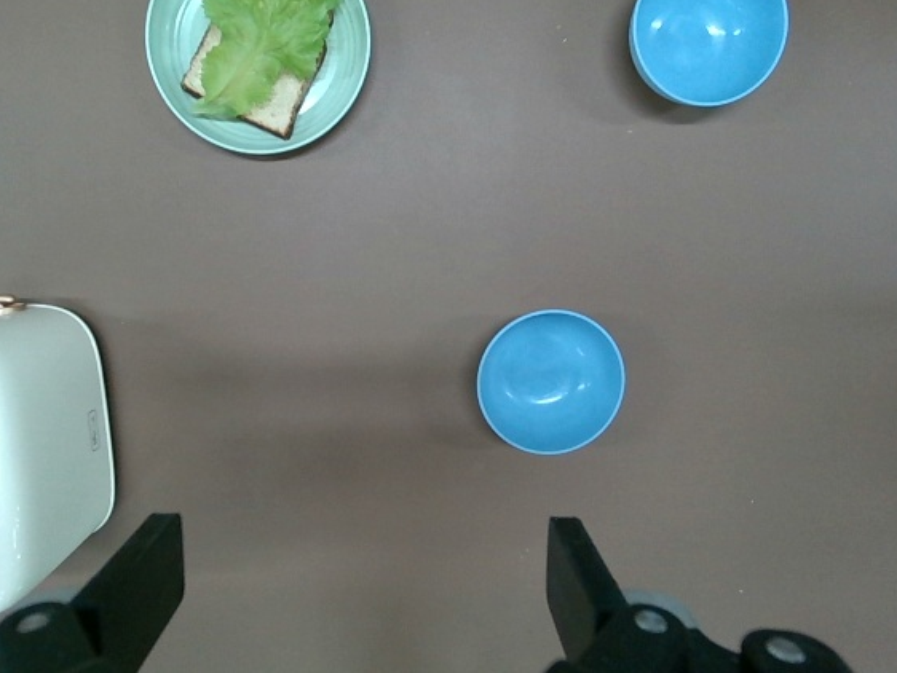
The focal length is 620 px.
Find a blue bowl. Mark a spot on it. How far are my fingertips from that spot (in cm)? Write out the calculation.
Where the fingertips would meet: pixel (368, 530), depth: about 16.4 cm
Blue bowl: pixel (709, 27), depth: about 56.8 cm
Forward = object depth - fingertip depth = 56.8 - 16.4 = 40.4 cm
Right of the fingertips: about 29.0 cm
Down from the fingertips: about -31.2 cm
Distance = sqrt(forward^2 + right^2 + down^2) = sqrt(40.4^2 + 29.0^2 + (-31.2)^2) = 58.7 cm
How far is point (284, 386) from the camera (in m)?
0.612
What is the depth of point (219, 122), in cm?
57.1
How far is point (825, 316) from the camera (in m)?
0.608
